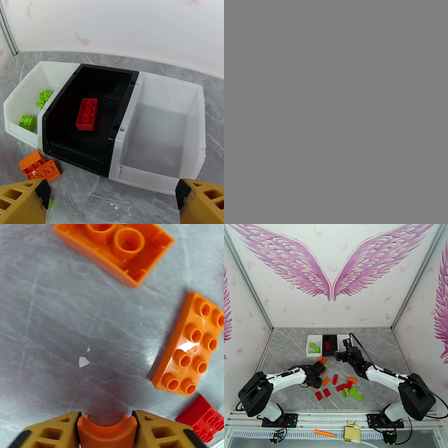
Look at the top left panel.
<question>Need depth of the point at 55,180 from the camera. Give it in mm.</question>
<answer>239 millimeters</answer>
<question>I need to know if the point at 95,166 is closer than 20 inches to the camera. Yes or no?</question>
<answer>yes</answer>
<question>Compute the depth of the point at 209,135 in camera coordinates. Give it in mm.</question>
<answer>262 millimeters</answer>
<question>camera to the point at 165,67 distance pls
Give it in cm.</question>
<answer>39.6 centimeters</answer>
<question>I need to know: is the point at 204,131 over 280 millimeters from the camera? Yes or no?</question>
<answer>no</answer>
